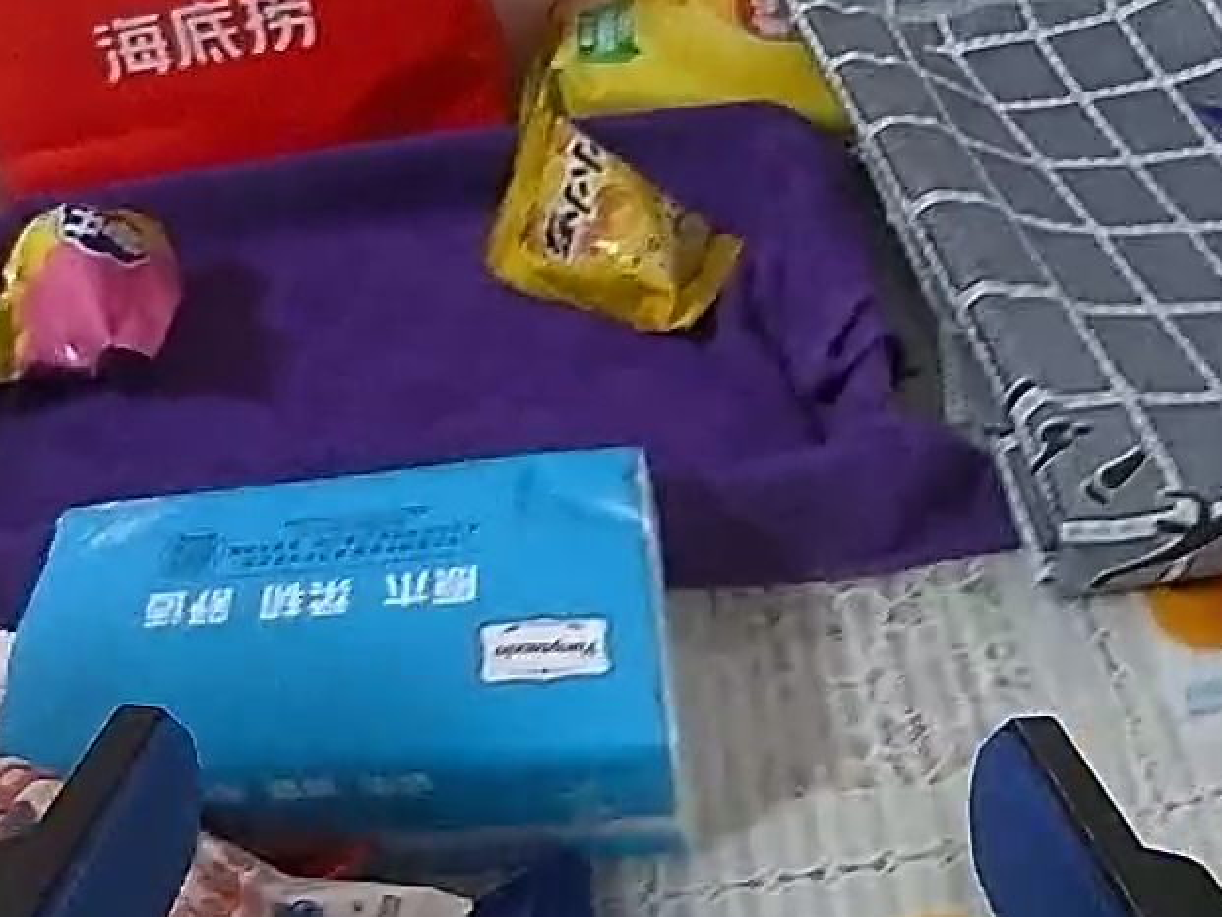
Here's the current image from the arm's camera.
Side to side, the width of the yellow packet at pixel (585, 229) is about 5.3 cm.
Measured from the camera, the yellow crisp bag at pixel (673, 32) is 49.7 cm away.
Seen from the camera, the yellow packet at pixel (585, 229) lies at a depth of 39.8 cm.
